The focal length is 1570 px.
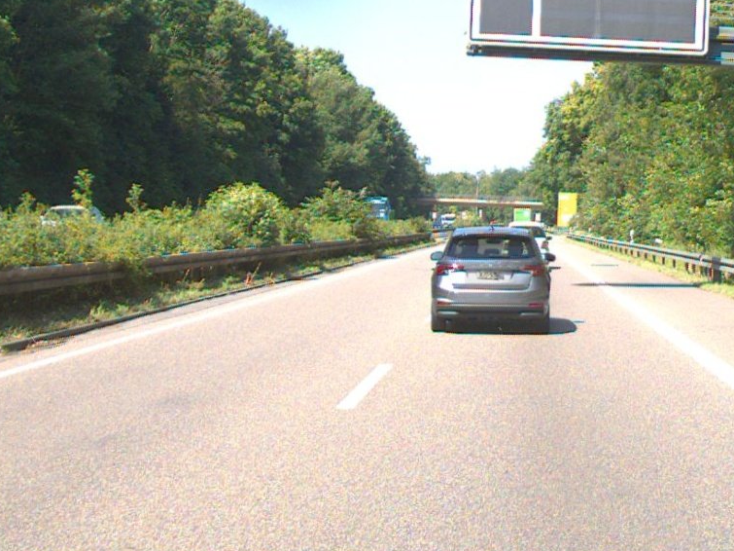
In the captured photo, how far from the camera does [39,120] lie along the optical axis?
7791 centimetres

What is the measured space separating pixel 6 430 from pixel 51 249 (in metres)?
11.5

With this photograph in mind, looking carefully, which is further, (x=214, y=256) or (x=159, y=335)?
(x=214, y=256)

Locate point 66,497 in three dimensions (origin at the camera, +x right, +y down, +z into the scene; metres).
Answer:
(-1.62, 1.15, 8.91)

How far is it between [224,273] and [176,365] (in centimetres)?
2081

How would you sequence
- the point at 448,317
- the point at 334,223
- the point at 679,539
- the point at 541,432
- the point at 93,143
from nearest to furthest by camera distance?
the point at 679,539
the point at 541,432
the point at 448,317
the point at 334,223
the point at 93,143

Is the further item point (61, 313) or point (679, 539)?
point (61, 313)

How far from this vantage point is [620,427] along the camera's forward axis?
38.2 feet

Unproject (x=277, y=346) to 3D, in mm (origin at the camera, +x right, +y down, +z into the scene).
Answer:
(-1067, 810, 19350)

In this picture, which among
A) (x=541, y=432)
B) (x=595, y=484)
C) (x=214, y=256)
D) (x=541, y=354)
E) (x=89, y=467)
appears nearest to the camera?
(x=595, y=484)

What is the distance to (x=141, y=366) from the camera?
1678 cm

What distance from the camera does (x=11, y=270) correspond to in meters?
21.0

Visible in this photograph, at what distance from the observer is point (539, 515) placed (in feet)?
27.0

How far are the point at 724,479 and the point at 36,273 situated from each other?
1420 cm

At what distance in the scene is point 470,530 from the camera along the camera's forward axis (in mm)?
7898

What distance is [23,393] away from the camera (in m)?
14.2

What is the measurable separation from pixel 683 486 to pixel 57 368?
887 centimetres

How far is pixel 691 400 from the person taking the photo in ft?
44.4

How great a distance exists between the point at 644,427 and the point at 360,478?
9.98 feet

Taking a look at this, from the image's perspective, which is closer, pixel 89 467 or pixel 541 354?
pixel 89 467

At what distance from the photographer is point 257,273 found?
4008 centimetres

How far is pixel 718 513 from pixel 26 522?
3.57 metres

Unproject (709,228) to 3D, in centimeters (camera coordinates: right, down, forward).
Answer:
(1181, -153, 5338)
